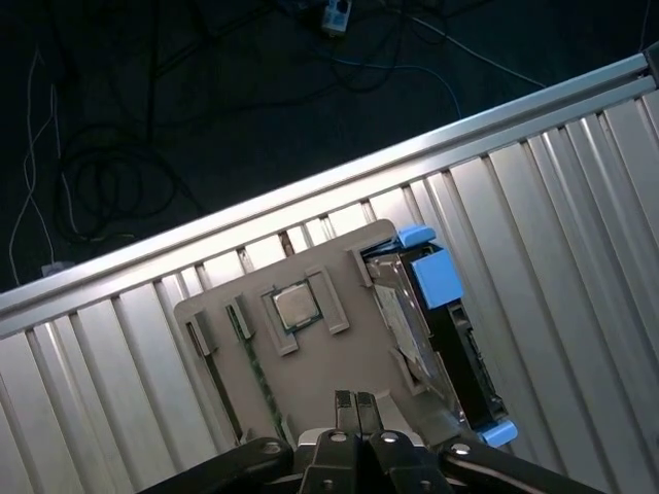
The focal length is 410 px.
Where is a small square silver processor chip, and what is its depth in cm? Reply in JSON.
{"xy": [297, 305], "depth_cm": 34.8}
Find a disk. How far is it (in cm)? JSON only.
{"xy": [458, 345], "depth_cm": 21.2}
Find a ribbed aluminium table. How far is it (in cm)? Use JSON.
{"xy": [577, 206], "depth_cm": 37.6}
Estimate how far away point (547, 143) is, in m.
0.378
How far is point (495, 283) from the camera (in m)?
0.371
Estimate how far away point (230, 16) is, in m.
1.189
